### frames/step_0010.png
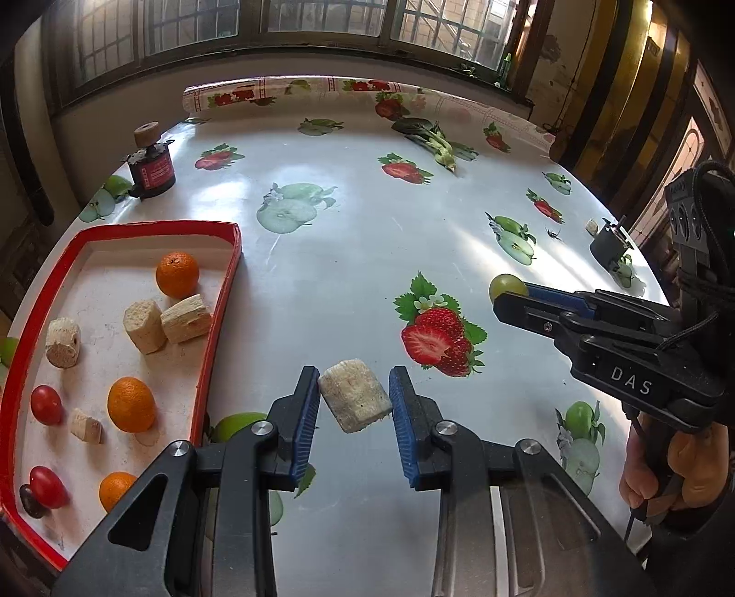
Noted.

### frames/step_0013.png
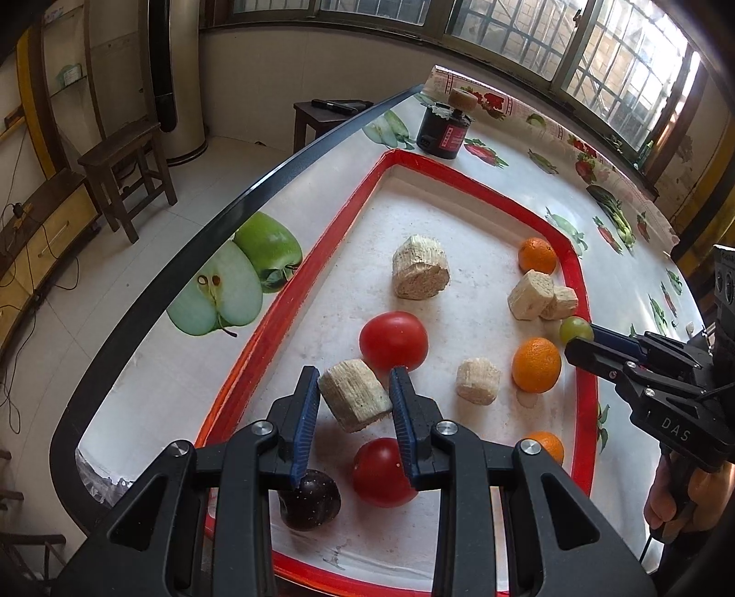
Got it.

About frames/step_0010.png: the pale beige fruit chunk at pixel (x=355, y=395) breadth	2.2cm
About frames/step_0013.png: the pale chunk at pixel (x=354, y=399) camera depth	10.4cm
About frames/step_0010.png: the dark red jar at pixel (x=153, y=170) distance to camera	25.2cm
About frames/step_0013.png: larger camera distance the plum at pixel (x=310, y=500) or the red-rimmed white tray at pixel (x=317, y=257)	The red-rimmed white tray
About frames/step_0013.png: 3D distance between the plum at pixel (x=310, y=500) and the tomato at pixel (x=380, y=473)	3.0cm
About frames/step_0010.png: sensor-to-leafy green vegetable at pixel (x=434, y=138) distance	41.7cm
